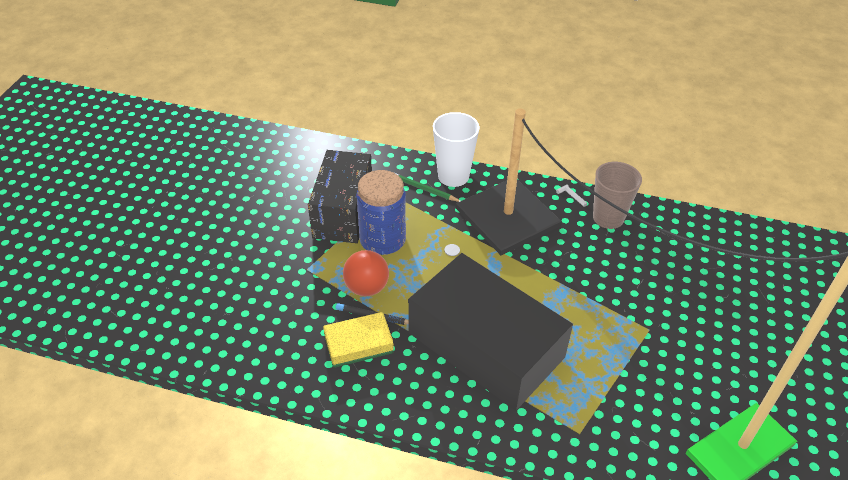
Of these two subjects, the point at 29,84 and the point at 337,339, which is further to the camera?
the point at 29,84

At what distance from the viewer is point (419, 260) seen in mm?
1228

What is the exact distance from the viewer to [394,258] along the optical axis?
1.230m

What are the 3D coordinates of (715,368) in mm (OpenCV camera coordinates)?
(398, 176, 1100)

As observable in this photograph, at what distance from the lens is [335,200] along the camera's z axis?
120.8cm

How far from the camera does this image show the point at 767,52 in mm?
2765

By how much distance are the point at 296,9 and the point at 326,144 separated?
5.500ft

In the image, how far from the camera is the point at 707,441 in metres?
1.007

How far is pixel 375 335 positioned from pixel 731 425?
0.475 metres

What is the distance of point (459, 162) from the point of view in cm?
129.7

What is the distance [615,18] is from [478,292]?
210.7cm

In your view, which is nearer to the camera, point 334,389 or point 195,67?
point 334,389

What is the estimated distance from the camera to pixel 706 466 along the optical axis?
0.984m

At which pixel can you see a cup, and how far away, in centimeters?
[617, 181], 127.5 centimeters

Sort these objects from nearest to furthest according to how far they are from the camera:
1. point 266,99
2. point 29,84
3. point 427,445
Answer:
point 427,445, point 29,84, point 266,99

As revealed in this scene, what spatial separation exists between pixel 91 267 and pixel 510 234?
25.12 inches

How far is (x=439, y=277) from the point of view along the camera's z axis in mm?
1103

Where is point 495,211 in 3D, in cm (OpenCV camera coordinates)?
(11.4, -4.5, 128.3)
